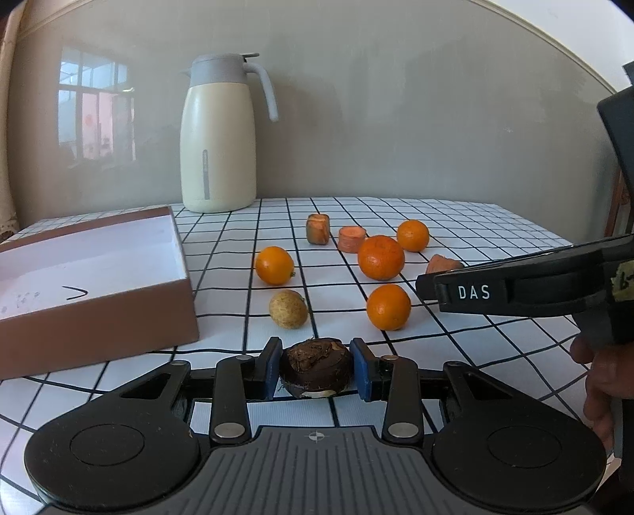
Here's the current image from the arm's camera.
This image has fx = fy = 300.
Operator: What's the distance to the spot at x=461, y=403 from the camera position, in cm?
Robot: Roughly 6.8 centimetres from the viewpoint.
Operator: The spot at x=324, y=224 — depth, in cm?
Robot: It's about 33.2 centimetres away.
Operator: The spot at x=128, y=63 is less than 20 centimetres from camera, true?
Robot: no
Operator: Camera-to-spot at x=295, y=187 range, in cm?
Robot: Roughly 57.6 centimetres from the viewpoint.
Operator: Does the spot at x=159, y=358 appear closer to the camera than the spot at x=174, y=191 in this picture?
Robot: yes
